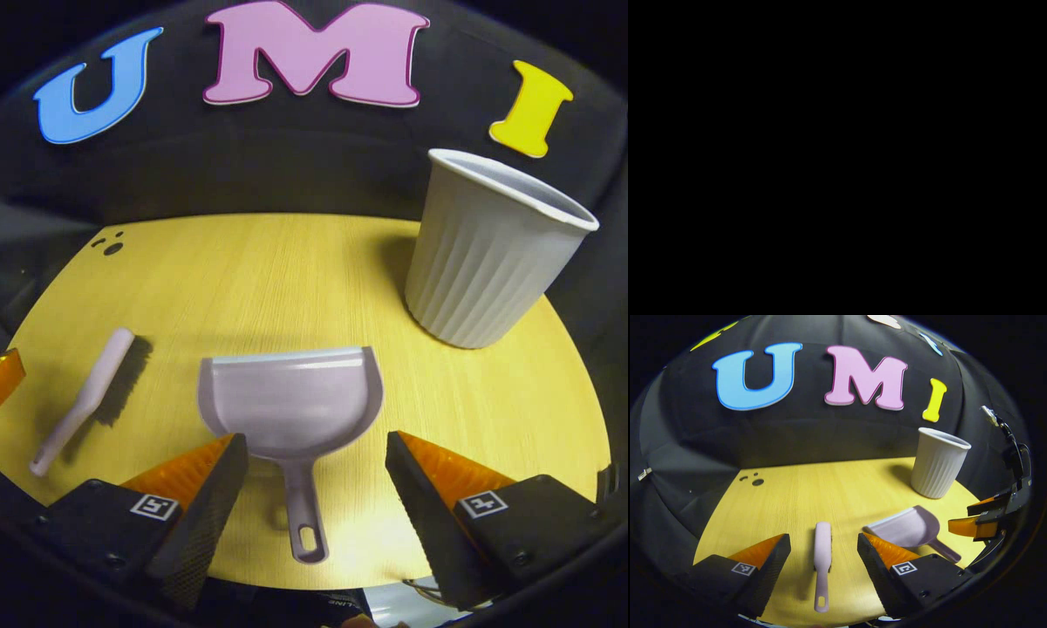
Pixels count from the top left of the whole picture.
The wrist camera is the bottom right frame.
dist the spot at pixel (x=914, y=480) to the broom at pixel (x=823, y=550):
17.9 inches
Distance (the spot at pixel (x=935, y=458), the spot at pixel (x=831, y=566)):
18.1 inches
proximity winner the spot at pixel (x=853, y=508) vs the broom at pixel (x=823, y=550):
the broom at pixel (x=823, y=550)
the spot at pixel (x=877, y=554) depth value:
3.9 inches
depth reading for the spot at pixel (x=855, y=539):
12.2 inches
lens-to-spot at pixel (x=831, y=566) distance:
9.3 inches
